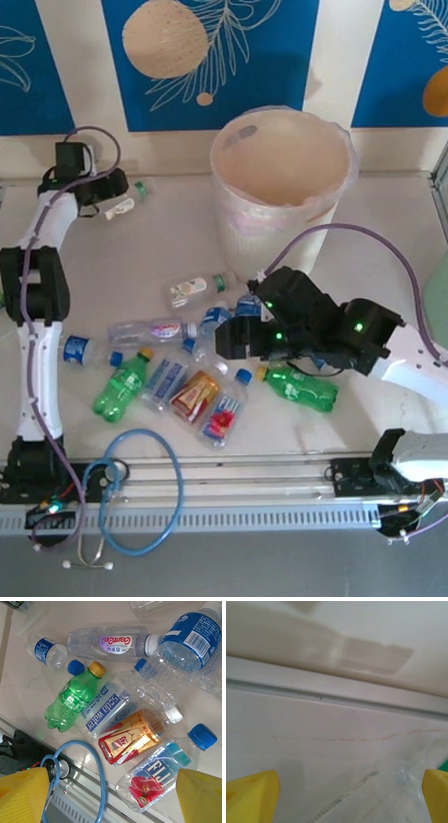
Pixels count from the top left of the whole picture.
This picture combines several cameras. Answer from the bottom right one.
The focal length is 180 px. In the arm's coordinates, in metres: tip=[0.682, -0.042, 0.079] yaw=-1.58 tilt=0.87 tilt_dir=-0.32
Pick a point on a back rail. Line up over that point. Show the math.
Back rail: pixel (338, 689)
Going straight down, the gripper lands at: (327, 780)
Error right in the picture ≈ 0.008 m
Error up in the picture ≈ 0.080 m
Picture right, in the arm's axes = (cos(yaw), sin(yaw)) = (cos(-1.58), sin(-1.58)) = (-0.009, -1.000)
Picture up, in the arm's axes = (-sin(yaw), cos(yaw)) = (1.000, -0.009)
Move = error right × picture right + error up × picture up = 0.008 × (-0.009, -1.000) + 0.080 × (1.000, -0.009) = (0.080, -0.009) m
Target = tip + move = (0.682, -0.042) + (0.080, -0.009) = (0.762, -0.051) m
Length of the move = √(0.080² + (-0.009)²) = 0.081 m
Lined up before the move (within 0.02 m)? 0.081 ≥ 0.02, so no
